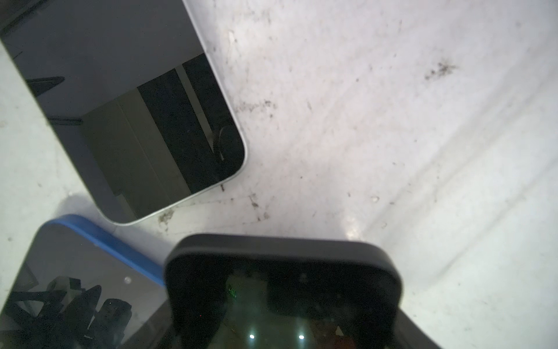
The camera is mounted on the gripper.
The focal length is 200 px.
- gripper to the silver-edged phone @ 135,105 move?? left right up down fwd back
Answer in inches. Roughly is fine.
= 2 to the left; 3 up; 1 forward
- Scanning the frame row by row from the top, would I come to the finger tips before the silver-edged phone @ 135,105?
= no
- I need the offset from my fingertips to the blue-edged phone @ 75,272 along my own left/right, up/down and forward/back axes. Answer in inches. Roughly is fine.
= 4 to the left; 0 up; 0 back
